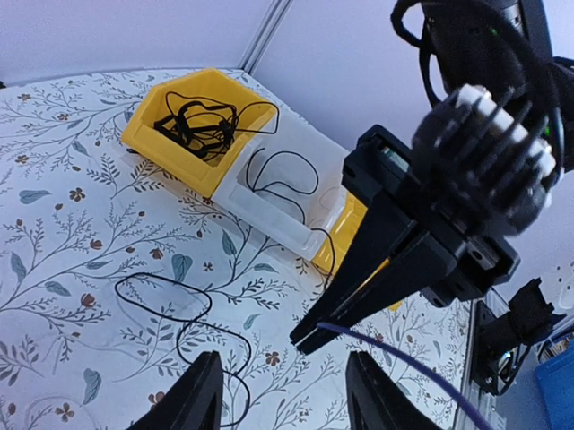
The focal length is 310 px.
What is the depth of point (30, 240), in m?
0.193
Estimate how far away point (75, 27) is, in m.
0.324
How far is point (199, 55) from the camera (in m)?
0.582
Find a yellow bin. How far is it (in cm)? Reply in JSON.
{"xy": [212, 84], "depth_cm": 38.9}
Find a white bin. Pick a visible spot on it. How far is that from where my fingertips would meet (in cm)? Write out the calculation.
Where the fingertips would meet: at (285, 365), depth ~ 9.4 cm
White bin: at (275, 217), depth ~ 30.5 cm
Forward = object depth - fingertip depth = 30.5 - 9.4 = 21.1 cm
Right of the fingertips ~ -0.9 cm
Down from the fingertips ~ -4.5 cm
Total distance = sqrt(forward**2 + right**2 + down**2) = sqrt(21.1**2 + (-0.9)**2 + (-4.5)**2) = 21.6 cm
